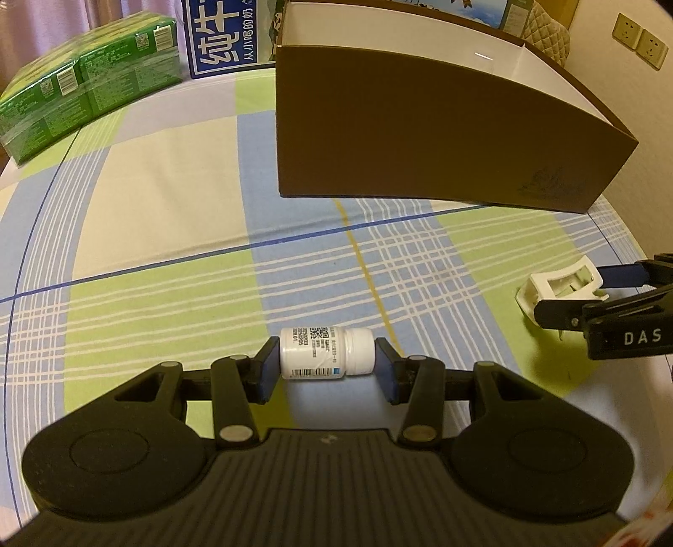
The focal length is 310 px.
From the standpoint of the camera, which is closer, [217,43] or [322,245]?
[322,245]

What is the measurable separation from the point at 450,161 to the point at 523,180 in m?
0.08

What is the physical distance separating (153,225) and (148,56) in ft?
0.77

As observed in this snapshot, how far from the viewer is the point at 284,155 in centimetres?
18.6

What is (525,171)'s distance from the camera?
204 millimetres

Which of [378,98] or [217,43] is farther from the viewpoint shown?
[217,43]

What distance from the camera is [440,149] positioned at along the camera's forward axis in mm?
187

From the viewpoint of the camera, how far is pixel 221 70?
32.1 centimetres

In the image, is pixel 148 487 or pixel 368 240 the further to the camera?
pixel 368 240

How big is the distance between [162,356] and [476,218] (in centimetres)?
23.7

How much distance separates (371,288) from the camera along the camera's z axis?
184 millimetres

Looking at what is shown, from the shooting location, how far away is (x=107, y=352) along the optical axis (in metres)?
0.14

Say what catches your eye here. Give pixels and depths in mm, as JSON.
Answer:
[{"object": "small white plastic pill bottle", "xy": [327, 352], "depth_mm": 136}]

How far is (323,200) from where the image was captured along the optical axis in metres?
0.22

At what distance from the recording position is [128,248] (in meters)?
0.18

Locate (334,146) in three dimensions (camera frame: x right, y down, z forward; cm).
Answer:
(0.2, -7.4, 18.2)

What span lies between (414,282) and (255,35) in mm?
341

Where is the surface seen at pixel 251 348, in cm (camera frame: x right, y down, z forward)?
(-4.2, 4.2, 15.7)
